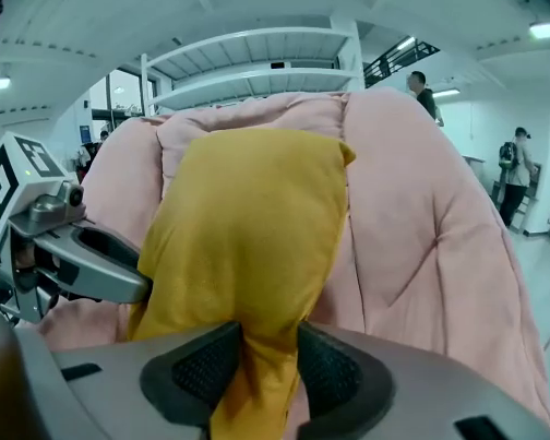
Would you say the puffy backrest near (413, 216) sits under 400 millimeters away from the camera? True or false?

True

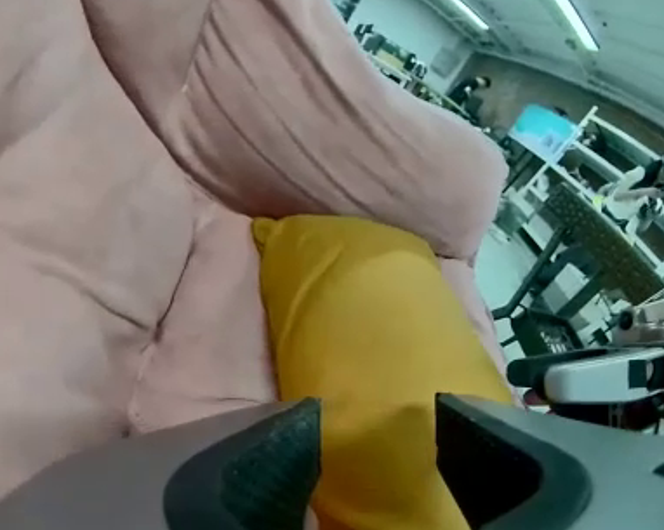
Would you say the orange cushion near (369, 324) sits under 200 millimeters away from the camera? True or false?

True

